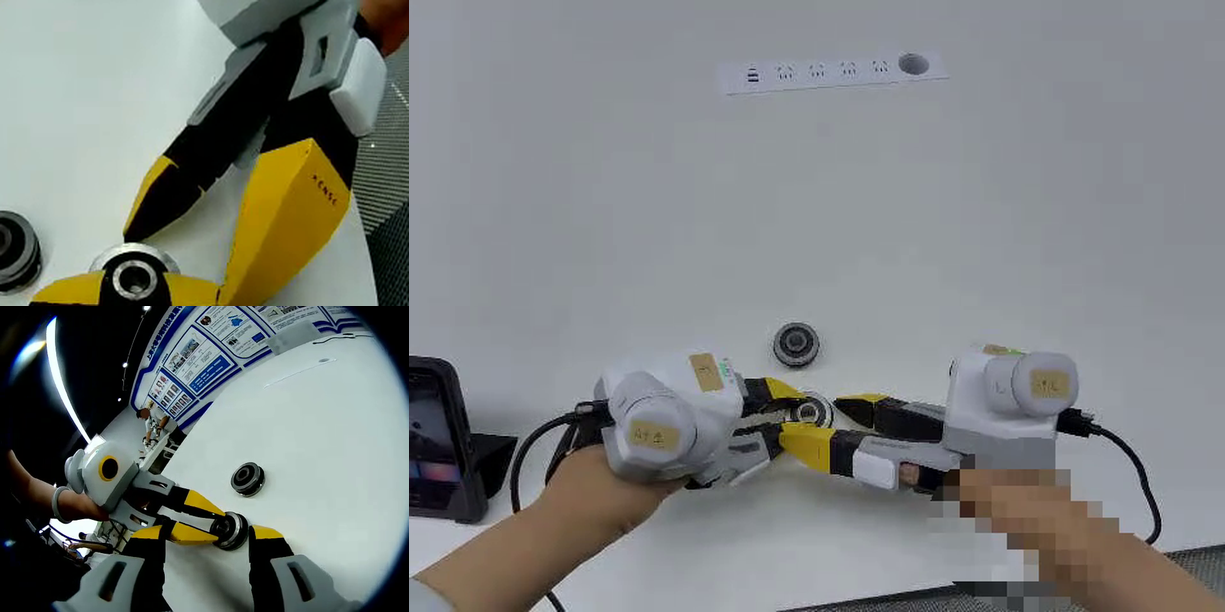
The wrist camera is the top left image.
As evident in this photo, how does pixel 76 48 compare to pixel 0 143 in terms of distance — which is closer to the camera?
pixel 0 143

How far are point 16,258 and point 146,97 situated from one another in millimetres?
183

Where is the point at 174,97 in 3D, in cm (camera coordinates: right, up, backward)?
(-2.7, 5.0, -27.4)

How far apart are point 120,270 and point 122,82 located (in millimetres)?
201

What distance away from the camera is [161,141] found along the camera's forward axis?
22.4 cm

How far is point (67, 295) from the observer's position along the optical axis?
80 millimetres

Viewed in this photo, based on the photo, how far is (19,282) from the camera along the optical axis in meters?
0.114

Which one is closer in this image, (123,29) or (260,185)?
(260,185)

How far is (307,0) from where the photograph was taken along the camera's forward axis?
12.4 cm

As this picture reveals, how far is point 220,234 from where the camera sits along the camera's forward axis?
0.569 feet

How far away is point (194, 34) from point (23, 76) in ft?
0.792

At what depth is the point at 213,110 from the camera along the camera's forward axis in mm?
162

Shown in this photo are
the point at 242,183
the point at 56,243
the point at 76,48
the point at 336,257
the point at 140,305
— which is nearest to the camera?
the point at 140,305

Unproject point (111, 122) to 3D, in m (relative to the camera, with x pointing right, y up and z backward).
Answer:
(-0.072, 0.024, -0.232)

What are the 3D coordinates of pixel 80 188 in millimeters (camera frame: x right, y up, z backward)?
(-76, -23, -177)

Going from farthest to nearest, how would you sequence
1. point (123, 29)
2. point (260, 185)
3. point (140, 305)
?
point (123, 29) > point (140, 305) > point (260, 185)

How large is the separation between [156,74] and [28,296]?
24.0cm

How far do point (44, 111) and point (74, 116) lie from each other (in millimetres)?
28

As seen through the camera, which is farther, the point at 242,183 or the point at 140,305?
the point at 242,183

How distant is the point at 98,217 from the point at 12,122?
12.0 centimetres

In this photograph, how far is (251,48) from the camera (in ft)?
0.557

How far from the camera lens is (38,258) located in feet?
0.416

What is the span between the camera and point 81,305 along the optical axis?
0.251ft
